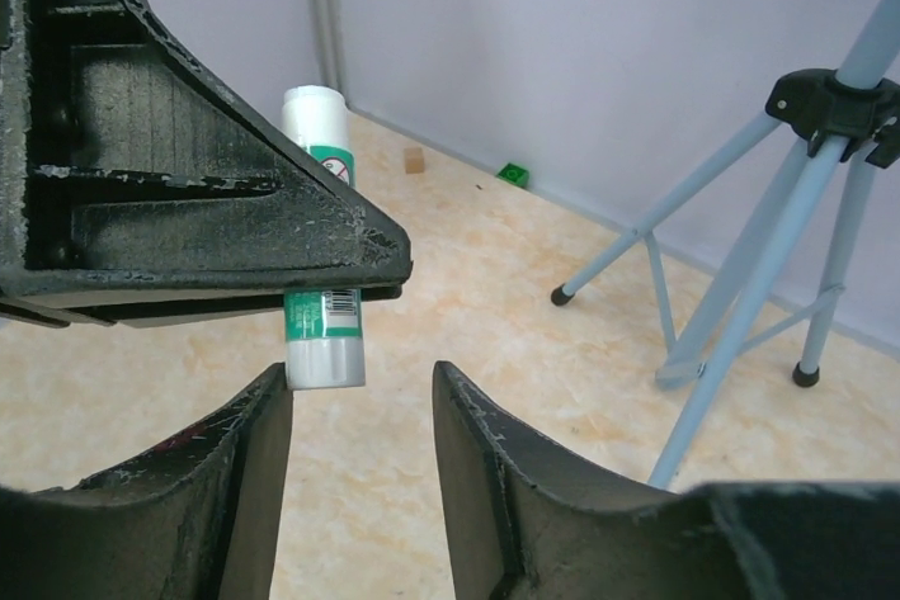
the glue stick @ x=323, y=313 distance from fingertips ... 2.9 centimeters
